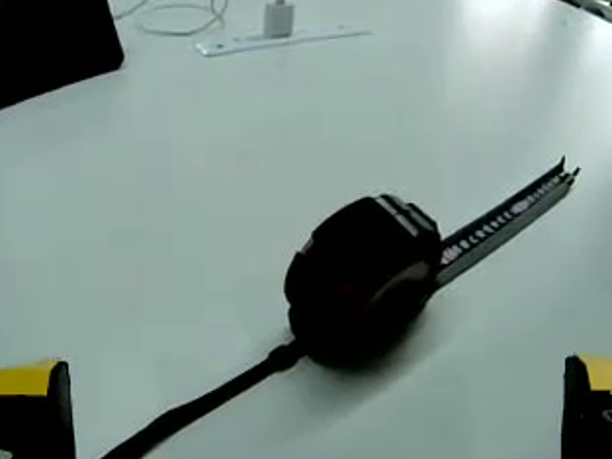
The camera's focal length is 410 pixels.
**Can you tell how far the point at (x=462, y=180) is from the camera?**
364 mm

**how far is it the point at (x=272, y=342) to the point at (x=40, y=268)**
174 mm

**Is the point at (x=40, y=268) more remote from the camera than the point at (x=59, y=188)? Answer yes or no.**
no

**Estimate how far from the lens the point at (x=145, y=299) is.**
251 mm

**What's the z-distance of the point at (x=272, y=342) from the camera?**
240 mm

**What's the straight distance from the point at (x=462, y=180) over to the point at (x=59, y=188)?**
361 mm

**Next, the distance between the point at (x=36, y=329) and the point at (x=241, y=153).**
232 mm

